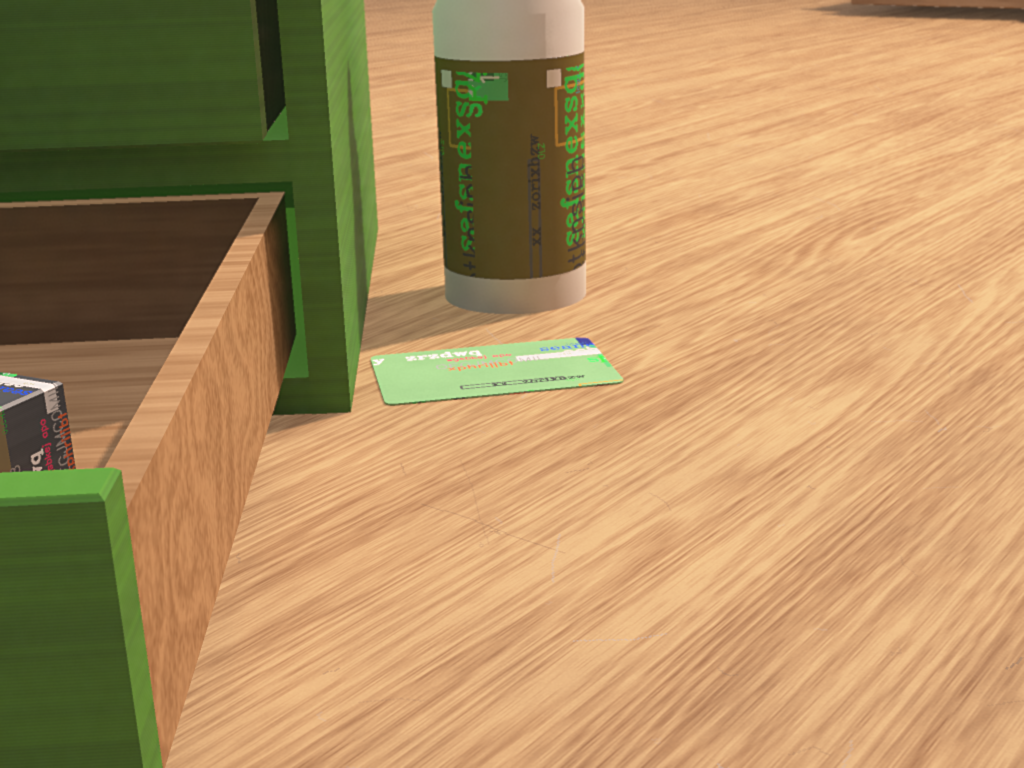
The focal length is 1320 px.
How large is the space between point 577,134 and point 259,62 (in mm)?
173

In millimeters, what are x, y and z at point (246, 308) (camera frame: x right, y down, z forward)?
(-75, -21, 372)

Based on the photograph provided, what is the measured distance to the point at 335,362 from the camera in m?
0.446

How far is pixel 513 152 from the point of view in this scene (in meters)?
0.532

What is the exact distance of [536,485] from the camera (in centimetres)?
39.1

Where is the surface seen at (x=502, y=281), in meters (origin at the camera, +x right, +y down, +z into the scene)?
(-0.004, -0.043, 0.551)

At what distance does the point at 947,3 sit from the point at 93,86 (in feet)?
5.295

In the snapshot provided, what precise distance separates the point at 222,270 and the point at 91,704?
180 millimetres

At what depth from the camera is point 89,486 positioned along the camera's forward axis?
0.206m

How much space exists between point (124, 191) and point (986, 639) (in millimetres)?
526

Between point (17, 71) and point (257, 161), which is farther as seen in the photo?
point (257, 161)

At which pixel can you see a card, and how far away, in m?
(492, 371), 0.486 m

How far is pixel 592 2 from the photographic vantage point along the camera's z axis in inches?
89.59

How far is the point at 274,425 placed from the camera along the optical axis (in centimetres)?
44.3

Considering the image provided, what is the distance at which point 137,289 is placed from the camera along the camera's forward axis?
0.476m

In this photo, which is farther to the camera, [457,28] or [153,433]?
[457,28]

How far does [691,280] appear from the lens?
59.7 cm

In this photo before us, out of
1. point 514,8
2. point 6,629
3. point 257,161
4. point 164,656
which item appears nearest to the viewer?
point 6,629
